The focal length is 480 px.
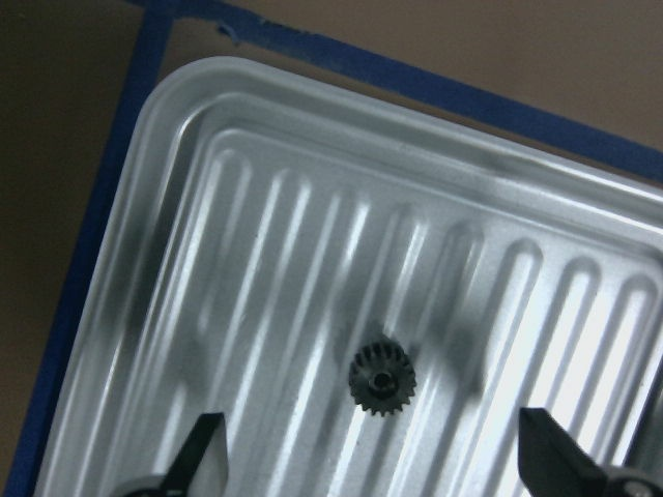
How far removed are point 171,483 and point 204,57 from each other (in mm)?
127

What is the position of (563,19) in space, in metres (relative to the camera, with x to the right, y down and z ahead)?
(0.075, -0.075, 0.157)

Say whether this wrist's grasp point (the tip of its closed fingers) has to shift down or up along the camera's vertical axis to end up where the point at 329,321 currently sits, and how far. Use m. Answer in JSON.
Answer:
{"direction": "up", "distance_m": 0.033}

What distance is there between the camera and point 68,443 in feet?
0.527

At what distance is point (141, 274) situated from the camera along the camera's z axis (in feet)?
0.530

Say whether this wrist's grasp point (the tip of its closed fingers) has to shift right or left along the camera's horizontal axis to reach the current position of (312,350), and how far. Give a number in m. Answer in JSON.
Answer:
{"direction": "left", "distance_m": 0.019}

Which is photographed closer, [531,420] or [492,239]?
[531,420]

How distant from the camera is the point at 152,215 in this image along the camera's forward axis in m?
0.159

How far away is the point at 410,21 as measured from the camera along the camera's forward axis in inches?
6.20

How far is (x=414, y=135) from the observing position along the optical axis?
0.502ft

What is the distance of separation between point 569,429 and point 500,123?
107 millimetres

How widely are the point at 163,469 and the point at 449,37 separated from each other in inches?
6.93

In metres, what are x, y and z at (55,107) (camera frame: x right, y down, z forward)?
(-0.093, -0.047, 0.161)

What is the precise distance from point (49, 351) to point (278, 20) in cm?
13.7

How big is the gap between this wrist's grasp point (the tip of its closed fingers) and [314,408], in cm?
1.9

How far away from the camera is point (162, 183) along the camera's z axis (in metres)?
0.157

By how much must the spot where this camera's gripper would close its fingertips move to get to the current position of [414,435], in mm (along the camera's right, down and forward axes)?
(16, 7, 6)

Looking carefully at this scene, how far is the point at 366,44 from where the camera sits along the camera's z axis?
15.8 cm

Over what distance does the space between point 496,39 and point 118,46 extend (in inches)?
4.90

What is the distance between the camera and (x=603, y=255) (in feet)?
0.527

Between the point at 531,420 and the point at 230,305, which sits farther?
the point at 230,305

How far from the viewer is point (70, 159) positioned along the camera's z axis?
162 mm

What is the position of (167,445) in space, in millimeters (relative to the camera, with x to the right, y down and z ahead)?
(-58, 69, 167)

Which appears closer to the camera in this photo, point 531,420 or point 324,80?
point 531,420

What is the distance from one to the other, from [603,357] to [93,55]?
0.199 metres
